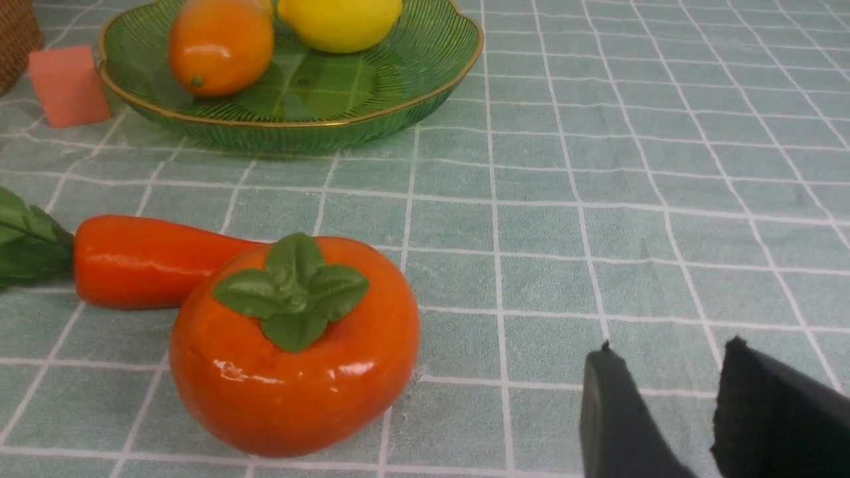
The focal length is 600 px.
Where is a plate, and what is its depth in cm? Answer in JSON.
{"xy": [329, 101], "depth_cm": 41.6}
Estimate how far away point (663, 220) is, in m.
0.341
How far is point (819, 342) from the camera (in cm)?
28.1
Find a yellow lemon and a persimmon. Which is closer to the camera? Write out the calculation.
Yellow lemon: pixel (340, 25), depth ≈ 43.5 cm
Persimmon: pixel (293, 346), depth ≈ 19.5 cm
Depths: 19.5 < 43.5
Answer: persimmon
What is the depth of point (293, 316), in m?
0.203
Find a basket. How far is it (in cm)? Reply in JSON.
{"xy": [22, 37], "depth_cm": 43.1}
